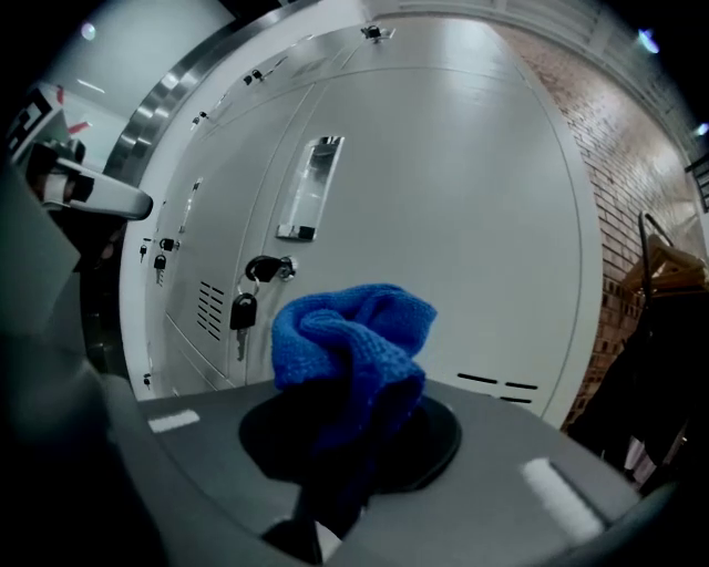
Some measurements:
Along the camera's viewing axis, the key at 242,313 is 0.10 metres out.
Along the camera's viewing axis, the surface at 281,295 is 0.13 metres out.
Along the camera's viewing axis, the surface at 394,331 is 0.09 metres out.
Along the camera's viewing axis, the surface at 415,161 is 0.11 metres out.
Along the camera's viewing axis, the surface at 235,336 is 0.15 metres out.
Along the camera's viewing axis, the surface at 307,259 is 0.13 metres out.
